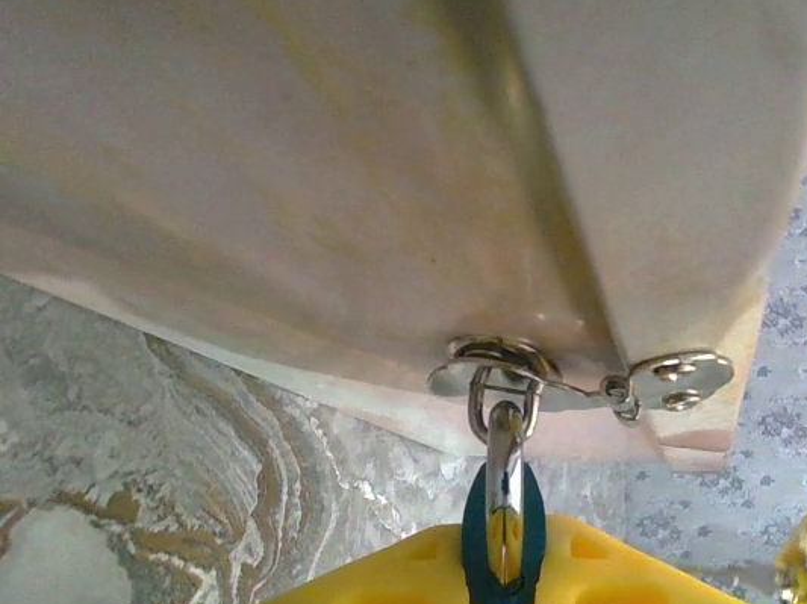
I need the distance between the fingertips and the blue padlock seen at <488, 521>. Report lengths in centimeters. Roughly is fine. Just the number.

2

